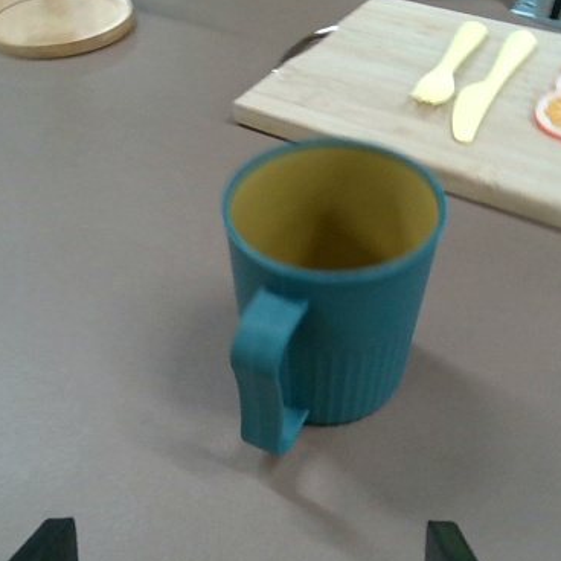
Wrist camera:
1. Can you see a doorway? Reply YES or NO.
NO
